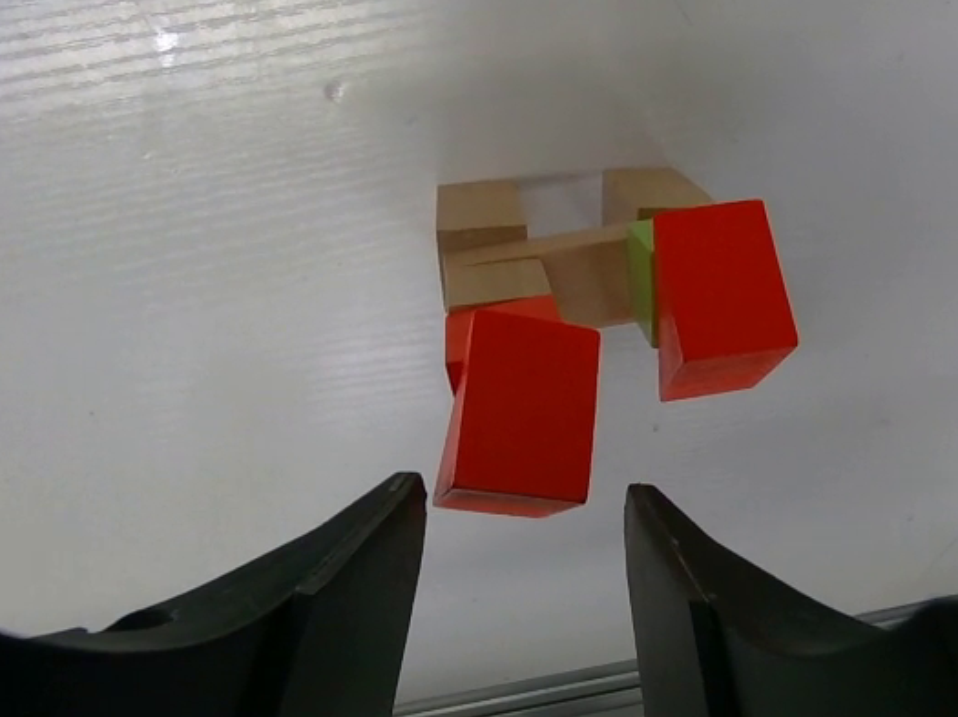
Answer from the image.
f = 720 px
the red block near [725, 312] fingertip range (meters) ... 0.057
range to the lime green block near [641, 241] (meters) ... 0.168
sideways alignment to the lime green block near [641, 241] (meters) ... right: 0.027
